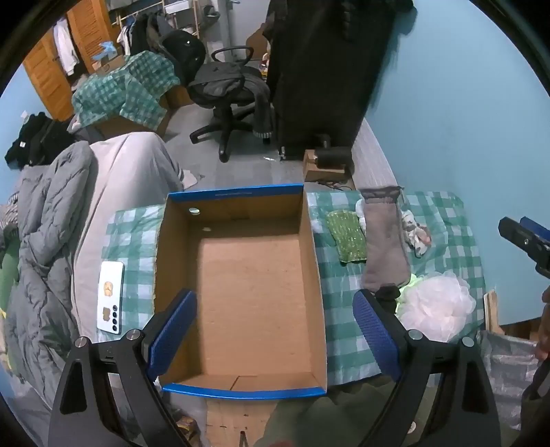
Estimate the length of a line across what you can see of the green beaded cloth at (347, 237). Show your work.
Real span ≈ 11.1 cm
Opposite edges: (337, 209), (356, 262)
Apparent span = √((356 − 337)² + (262 − 209)²) = 56 px
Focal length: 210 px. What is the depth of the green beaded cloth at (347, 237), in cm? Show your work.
Depth = focal length × real span / apparent span = 210 × 11.1 / 56 = 41.6 cm
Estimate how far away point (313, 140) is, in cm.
118.6
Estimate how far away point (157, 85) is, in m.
1.214
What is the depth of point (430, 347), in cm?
5.6
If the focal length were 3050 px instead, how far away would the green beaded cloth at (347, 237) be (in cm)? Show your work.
Depth = focal length × real span / apparent span = 3050 × 11.1 / 56 = 604.6 cm
